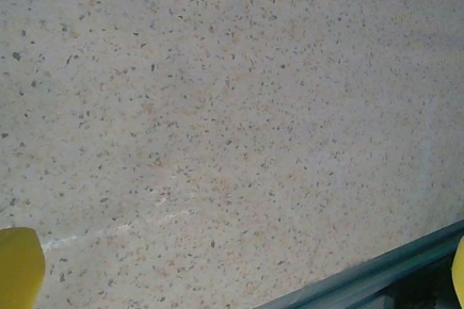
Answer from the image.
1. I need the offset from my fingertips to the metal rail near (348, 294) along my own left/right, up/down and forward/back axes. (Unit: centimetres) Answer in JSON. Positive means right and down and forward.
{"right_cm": 9.9, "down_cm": 27.4, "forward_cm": 20.5}
